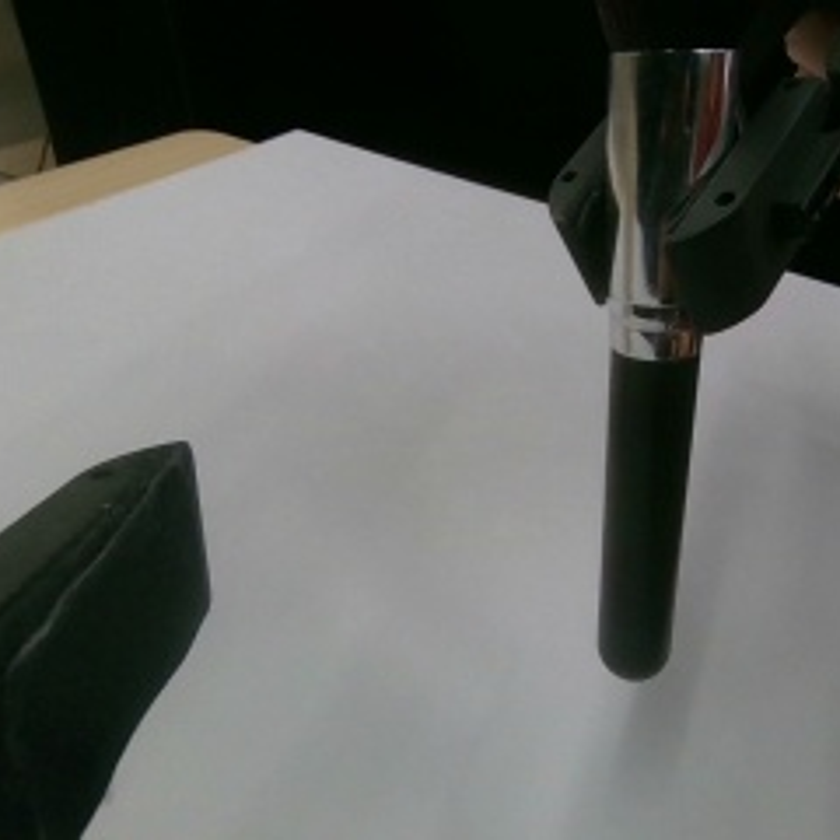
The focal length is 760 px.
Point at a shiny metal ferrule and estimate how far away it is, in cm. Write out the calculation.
Pixel: (670, 99)
Edges: (670, 50), (670, 358)
Size in the image = 358 − 50 = 308 px
Real size ≈ 4.9 cm
Depth = focal length × real size ÷ size in the image = 760 × 4.9 ÷ 308 = 12.1 cm
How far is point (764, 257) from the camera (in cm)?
12.3
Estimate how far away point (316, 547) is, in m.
0.260
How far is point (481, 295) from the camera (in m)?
0.419
